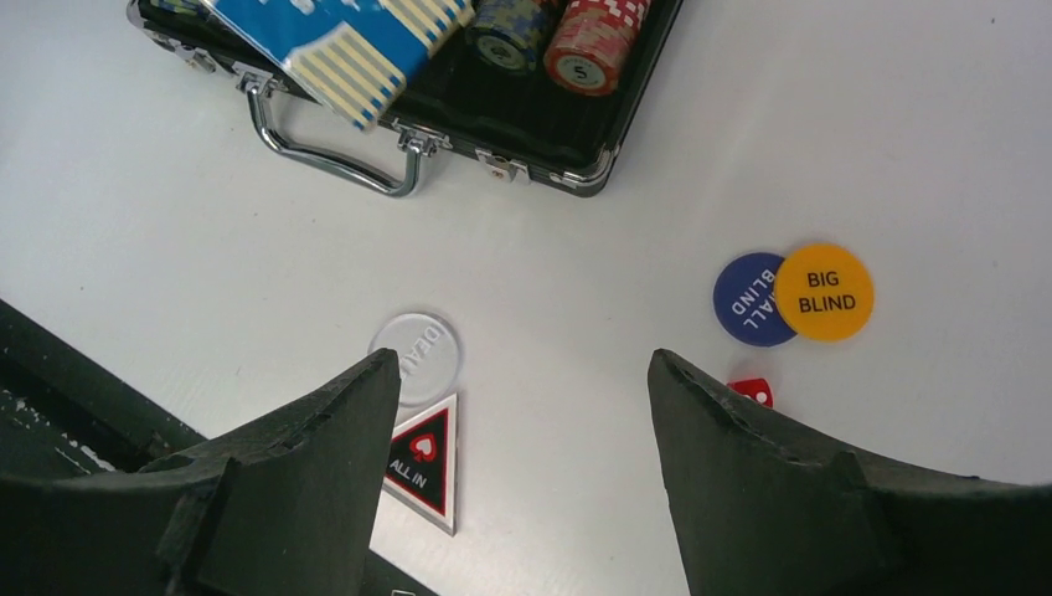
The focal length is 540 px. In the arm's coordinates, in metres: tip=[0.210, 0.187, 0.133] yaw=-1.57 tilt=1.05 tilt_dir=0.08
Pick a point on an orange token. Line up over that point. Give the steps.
Orange token: at (823, 284)
Where the gripper would land: (561, 368)
Gap right in the picture ≈ 0.130 m
Gap up in the picture ≈ 0.040 m
Picture right, in the arm's axes = (cos(yaw), sin(yaw)) = (cos(-1.57), sin(-1.57)) = (0.001, -1.000)
Picture up, in the arm's axes = (-sin(yaw), cos(yaw)) = (1.000, 0.001)
Move = gap right · picture right + gap up · picture up = 0.130 · (0.001, -1.000) + 0.040 · (1.000, 0.001) = (0.040, -0.130) m
Goal = tip + move = (0.210, 0.187) + (0.040, -0.130) = (0.250, 0.057) m
Distance to move = √(0.040² + (-0.130)²) = 0.136 m
Already lined up (within 0.02 m)? 0.136 ≥ 0.02, so no
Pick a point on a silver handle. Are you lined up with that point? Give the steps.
Silver handle: at (418, 143)
Where the gripper would land: (561, 368)
Gap right in the picture ≈ -0.070 m
Gap up in the picture ≈ 0.114 m
Picture right, in the arm's axes = (cos(yaw), sin(yaw)) = (cos(-1.57), sin(-1.57)) = (0.001, -1.000)
Picture up, in the arm's axes = (-sin(yaw), cos(yaw)) = (1.000, 0.001)
Move = gap right · picture right + gap up · picture up = -0.070 · (0.001, -1.000) + 0.114 · (1.000, 0.001) = (0.114, 0.070) m
Goal = tip + move = (0.210, 0.187) + (0.114, 0.070) = (0.324, 0.257) m
Distance to move = √(0.114² + 0.070²) = 0.134 m
Lined up (within 0.02 m)? 0.134 ≥ 0.02, so no
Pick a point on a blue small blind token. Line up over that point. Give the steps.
Blue small blind token: at (743, 292)
Where the gripper would land: (561, 368)
Gap right in the picture ≈ 0.093 m
Gap up in the picture ≈ 0.038 m
Picture right, in the arm's axes = (cos(yaw), sin(yaw)) = (cos(-1.57), sin(-1.57)) = (0.001, -1.000)
Picture up, in the arm's axes = (-sin(yaw), cos(yaw)) = (1.000, 0.001)
Move = gap right · picture right + gap up · picture up = 0.093 · (0.001, -1.000) + 0.038 · (1.000, 0.001) = (0.038, -0.093) m
Goal = tip + move = (0.210, 0.187) + (0.038, -0.093) = (0.248, 0.094) m
Distance to move = √(0.038² + (-0.093)²) = 0.100 m
Already lined up (within 0.02 m)? 0.100 ≥ 0.02, so no
